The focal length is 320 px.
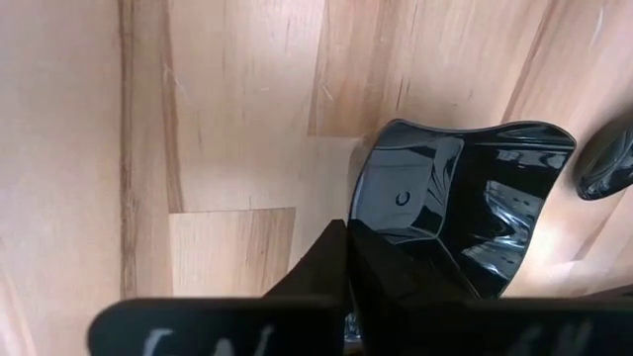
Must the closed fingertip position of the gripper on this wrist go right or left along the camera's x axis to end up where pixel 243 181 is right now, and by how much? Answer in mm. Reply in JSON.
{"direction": "left", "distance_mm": 37}

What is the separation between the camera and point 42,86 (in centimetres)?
8.3

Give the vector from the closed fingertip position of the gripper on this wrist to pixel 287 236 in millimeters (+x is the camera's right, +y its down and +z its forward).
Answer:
(-23, 4, 23)

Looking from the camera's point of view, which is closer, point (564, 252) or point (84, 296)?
point (84, 296)

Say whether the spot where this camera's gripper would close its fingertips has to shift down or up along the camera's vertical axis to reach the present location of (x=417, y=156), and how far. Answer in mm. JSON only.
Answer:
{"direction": "up", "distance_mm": 29}

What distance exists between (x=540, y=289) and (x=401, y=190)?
182 millimetres

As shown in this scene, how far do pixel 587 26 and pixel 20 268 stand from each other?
0.23 m

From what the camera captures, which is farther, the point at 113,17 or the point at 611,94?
the point at 611,94

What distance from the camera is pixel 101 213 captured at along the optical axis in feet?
0.34

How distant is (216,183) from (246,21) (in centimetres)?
5.3

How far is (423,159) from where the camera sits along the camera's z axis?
127 mm

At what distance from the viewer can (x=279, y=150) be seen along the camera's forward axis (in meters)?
0.11

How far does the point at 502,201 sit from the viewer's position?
133mm

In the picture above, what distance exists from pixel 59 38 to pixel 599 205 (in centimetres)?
28.5

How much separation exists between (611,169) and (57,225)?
258 millimetres

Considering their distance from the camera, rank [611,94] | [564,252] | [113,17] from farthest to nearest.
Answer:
[564,252], [611,94], [113,17]

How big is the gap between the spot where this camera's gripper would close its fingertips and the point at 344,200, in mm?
27

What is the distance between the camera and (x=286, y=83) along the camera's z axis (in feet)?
0.34

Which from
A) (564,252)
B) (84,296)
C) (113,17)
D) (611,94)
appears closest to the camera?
(113,17)

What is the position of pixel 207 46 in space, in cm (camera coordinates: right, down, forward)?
(-3.2, -3.9, 9.2)

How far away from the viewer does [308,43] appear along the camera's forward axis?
101 millimetres

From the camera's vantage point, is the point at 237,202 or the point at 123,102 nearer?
the point at 123,102

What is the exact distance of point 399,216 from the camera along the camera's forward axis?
13.4cm

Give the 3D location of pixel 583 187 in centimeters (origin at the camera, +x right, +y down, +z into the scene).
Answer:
(14.9, 0.3, 17.8)

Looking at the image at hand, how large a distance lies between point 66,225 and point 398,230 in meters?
0.12

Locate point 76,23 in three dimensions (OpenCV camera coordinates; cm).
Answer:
(-6.1, -4.0, 8.0)

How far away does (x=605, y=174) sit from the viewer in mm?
178
